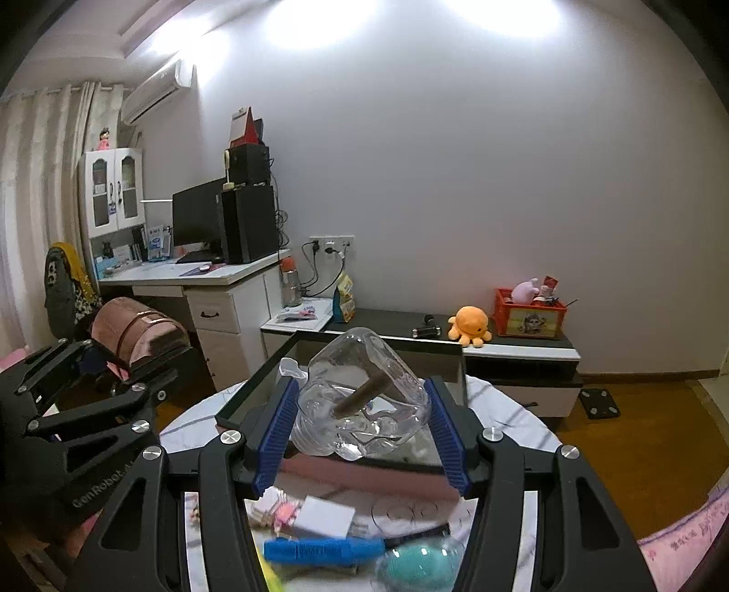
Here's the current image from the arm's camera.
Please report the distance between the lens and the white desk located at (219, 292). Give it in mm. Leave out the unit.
1061
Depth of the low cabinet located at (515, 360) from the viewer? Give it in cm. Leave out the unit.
99.5
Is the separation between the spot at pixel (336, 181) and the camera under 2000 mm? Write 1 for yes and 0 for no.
1
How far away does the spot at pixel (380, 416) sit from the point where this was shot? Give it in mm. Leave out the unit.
102
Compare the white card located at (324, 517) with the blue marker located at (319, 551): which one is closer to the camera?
blue marker
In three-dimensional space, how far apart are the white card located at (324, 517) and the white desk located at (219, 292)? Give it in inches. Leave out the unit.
41.4
